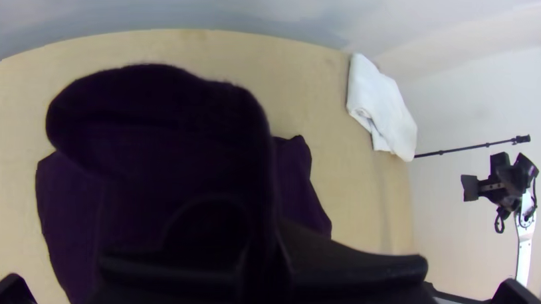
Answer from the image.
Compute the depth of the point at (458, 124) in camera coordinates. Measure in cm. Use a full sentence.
Looking through the camera, the point at (458, 124) is about 133.9 cm away.
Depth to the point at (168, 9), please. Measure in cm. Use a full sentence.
Along the camera's viewing axis, the point at (168, 9) is 35.7 cm out.
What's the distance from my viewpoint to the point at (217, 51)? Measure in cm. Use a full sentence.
Relative to the camera, the point at (217, 51) sits at a depth of 31.6 cm.
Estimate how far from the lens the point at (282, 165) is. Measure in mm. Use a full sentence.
Measured from the camera, the point at (282, 165) is 341 mm away.
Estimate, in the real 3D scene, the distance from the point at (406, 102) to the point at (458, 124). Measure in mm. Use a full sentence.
The direct distance between the point at (406, 102) and the point at (458, 124) works out to 497 mm.
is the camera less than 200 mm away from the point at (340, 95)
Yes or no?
no
